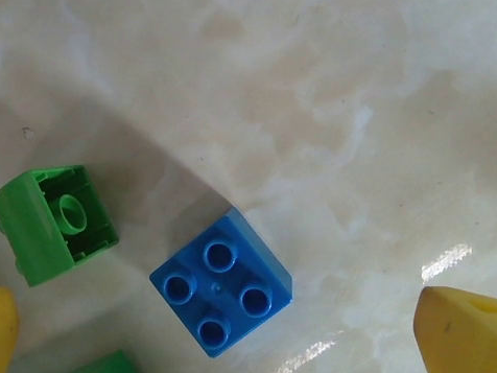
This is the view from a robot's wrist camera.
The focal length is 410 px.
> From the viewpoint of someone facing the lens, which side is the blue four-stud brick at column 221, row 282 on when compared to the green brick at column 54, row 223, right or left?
Left.
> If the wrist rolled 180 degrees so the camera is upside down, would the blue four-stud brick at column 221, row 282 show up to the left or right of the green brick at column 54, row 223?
Left.
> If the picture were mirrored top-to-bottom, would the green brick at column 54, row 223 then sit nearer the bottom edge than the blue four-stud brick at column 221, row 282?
Yes.
